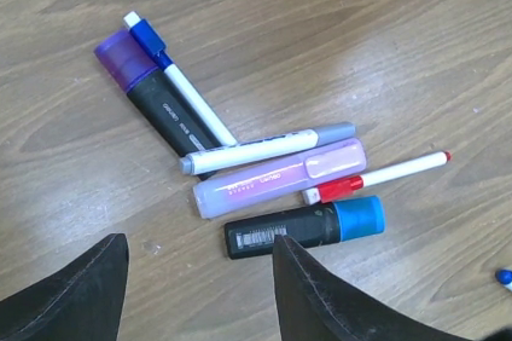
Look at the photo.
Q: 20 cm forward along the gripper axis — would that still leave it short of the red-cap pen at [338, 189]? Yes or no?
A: No
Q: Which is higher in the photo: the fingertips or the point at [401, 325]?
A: The fingertips
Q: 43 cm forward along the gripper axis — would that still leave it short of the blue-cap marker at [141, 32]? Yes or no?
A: No
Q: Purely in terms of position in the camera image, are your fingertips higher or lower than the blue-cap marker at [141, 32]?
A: Lower
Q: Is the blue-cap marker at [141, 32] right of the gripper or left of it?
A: Left
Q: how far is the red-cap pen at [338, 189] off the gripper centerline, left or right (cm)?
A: Right: 8.5 cm
